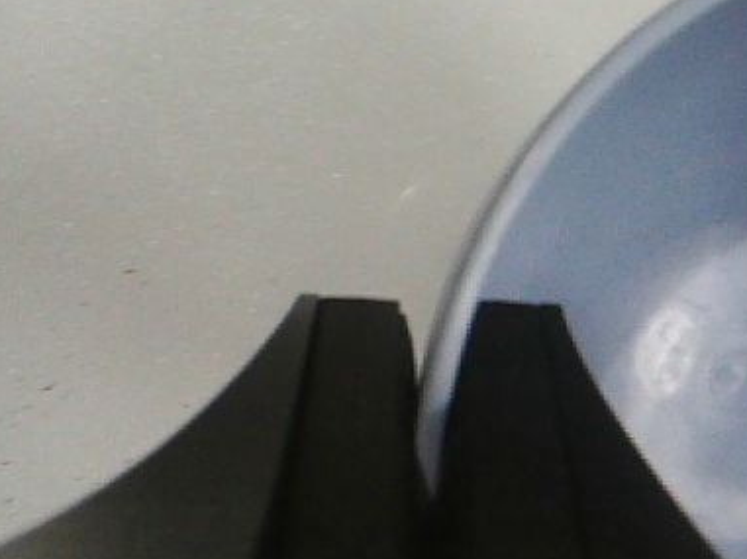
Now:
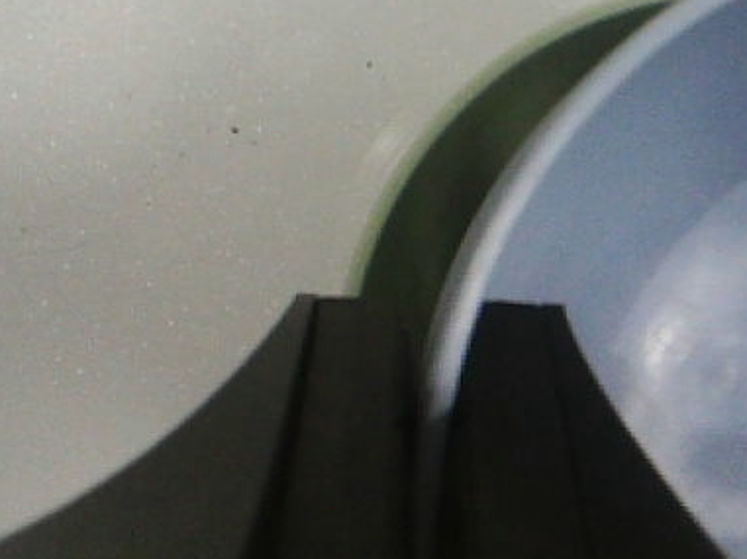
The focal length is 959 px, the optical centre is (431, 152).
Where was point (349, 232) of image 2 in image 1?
hidden
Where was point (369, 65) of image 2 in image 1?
hidden
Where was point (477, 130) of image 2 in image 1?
out of view
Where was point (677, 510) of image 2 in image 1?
on the gripper
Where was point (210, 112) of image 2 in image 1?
hidden
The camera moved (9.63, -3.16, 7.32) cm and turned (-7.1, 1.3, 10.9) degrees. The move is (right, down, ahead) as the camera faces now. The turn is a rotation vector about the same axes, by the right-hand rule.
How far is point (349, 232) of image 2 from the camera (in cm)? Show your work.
Match in image 1: hidden, so can't triangulate
Depth ≈ 21.3 cm
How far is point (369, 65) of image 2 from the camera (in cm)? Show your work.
Match in image 1: hidden, so can't triangulate
Depth ≈ 21.4 cm
